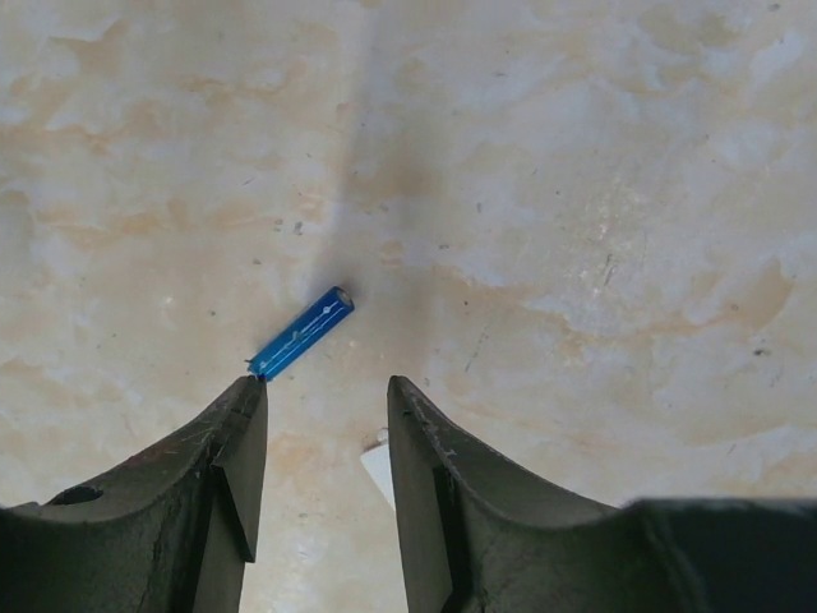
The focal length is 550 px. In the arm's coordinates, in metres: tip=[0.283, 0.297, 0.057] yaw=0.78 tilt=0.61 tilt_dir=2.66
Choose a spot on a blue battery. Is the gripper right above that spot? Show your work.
Blue battery: pixel (332, 307)
Where the gripper would land: (352, 336)
Offset right in the picture ≈ -0.006 m
Offset up in the picture ≈ 0.011 m
Picture right, in the arm's axes = (cos(yaw), sin(yaw)) = (cos(0.78), sin(0.78)) = (0.711, 0.703)
Picture up, in the arm's axes = (-sin(yaw), cos(yaw)) = (-0.703, 0.711)
Move = offset right × picture right + offset up × picture up = -0.006 × (0.711, 0.703) + 0.011 × (-0.703, 0.711) = (-0.012, 0.004) m
New position = tip + move = (0.283, 0.297) + (-0.012, 0.004) = (0.271, 0.301) m
Length of the move = √((-0.012)² + 0.004²) = 0.013 m
Lined up (within 0.02 m)? 0.013 < 0.02, so yes
